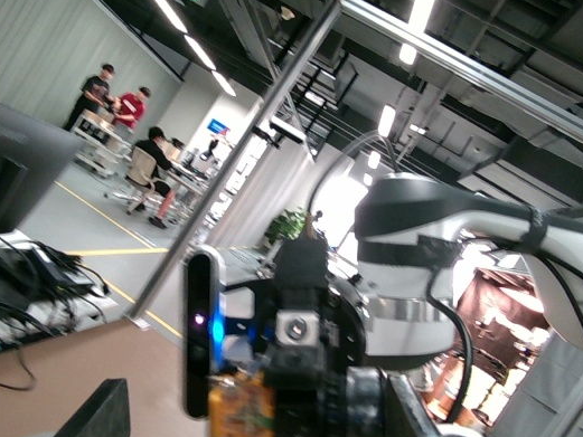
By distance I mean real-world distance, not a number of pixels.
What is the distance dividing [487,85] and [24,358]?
4.197ft

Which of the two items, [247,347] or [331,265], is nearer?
[247,347]

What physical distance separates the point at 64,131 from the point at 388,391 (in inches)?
43.40

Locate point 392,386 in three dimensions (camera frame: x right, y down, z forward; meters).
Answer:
(0.032, 0.054, 0.139)

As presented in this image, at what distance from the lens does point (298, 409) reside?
0.18 meters

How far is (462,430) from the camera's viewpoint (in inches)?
4.99

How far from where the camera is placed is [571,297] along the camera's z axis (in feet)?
1.47

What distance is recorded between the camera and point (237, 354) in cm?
24.6

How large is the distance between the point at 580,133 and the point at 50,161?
1.34 meters

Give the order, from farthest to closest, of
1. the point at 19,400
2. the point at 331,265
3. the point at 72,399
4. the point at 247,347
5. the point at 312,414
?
1. the point at 72,399
2. the point at 19,400
3. the point at 331,265
4. the point at 247,347
5. the point at 312,414

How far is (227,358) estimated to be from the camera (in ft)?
0.79

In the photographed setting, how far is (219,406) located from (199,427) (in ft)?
3.00

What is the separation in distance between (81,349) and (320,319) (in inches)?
38.73

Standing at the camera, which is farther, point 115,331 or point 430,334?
point 115,331

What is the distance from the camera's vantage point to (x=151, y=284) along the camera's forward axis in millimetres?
1300

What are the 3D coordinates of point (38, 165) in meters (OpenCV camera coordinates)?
(-0.597, -0.124, 1.009)

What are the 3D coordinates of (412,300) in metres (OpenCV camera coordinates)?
(0.110, 0.074, 0.396)

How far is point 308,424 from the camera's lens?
7.15 inches

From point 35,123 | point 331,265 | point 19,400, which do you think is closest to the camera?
point 331,265

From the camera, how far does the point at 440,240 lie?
40.4cm

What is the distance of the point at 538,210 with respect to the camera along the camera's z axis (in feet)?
1.46

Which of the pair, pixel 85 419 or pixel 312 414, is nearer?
pixel 85 419

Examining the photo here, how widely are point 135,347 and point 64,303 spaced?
220 mm
